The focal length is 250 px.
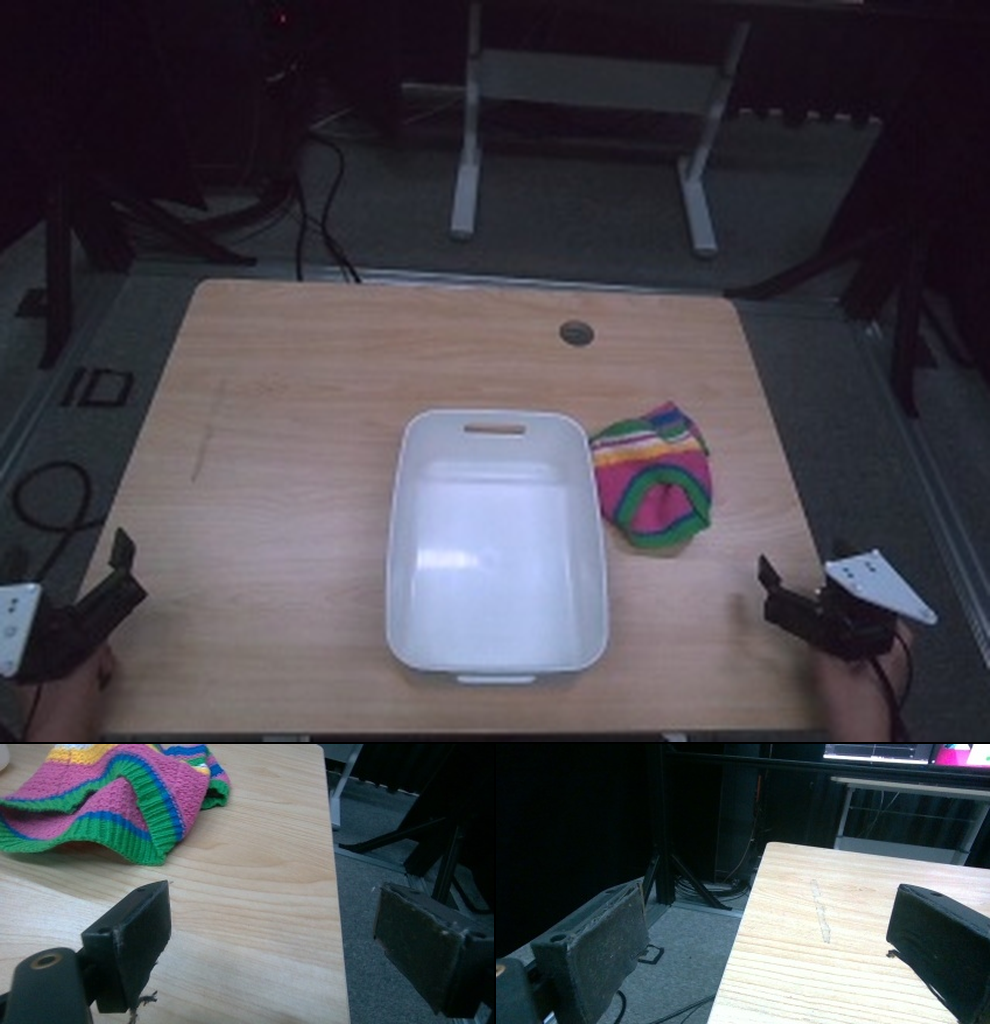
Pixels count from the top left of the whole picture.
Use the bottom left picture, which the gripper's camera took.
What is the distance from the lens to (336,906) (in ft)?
0.58

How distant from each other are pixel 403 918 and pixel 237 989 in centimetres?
8.2

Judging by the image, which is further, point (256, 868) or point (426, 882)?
point (426, 882)

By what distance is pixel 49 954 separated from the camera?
61 mm

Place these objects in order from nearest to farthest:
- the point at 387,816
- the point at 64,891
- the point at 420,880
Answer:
the point at 64,891
the point at 420,880
the point at 387,816

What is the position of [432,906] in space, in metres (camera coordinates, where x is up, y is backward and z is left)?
(-0.007, -0.072, -0.053)

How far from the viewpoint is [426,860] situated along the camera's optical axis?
1.26 m

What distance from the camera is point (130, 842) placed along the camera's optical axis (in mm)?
162

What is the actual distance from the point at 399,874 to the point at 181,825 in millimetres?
1413

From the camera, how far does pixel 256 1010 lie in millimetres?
120

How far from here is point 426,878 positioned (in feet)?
4.33

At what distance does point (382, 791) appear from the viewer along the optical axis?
2.07 metres

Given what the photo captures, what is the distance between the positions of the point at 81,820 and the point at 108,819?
1.4 centimetres

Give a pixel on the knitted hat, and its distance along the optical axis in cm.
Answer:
[110,797], 15.7 cm

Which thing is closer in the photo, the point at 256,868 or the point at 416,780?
the point at 256,868

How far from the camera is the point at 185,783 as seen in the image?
0.627 feet

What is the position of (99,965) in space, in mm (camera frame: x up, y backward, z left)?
(-20, -63, 37)

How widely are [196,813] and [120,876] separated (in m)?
0.07
